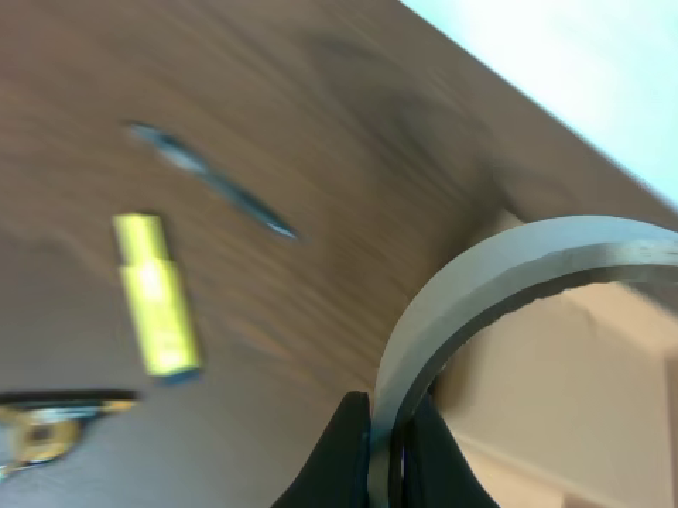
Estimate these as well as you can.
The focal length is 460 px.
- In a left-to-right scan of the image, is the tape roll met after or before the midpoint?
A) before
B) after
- B
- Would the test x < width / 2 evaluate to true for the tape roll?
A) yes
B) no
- B
